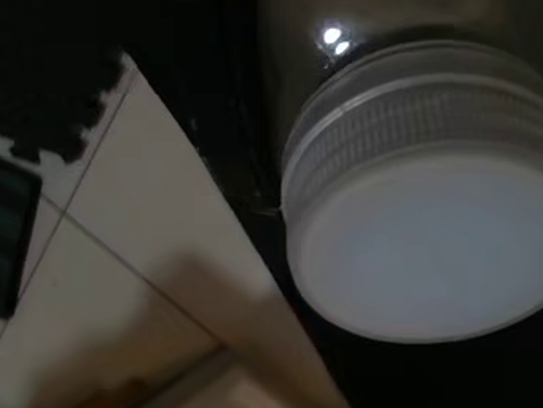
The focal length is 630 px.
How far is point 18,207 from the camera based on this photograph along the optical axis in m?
0.833

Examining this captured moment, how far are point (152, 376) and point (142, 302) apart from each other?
0.323ft

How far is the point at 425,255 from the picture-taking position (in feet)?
0.216

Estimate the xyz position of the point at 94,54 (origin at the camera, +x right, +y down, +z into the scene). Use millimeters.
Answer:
(-192, -162, 750)

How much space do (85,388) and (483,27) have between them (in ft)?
2.854

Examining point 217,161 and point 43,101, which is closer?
point 217,161

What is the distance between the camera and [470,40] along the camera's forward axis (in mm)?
67

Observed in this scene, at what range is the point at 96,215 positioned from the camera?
811 millimetres

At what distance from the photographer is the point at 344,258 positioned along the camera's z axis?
6.7cm

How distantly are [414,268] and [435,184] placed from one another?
12 mm

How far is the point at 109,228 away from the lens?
806 mm

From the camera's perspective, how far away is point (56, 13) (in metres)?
0.700

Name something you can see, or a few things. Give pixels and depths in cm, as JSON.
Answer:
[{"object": "white screw lid", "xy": [440, 231], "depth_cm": 6.3}]

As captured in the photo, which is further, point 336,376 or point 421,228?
point 336,376

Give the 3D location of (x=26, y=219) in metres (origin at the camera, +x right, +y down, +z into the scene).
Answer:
(-0.306, 0.023, 0.838)

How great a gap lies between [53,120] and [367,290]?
0.771m

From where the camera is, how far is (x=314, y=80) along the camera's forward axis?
0.234ft

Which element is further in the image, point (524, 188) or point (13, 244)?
point (13, 244)
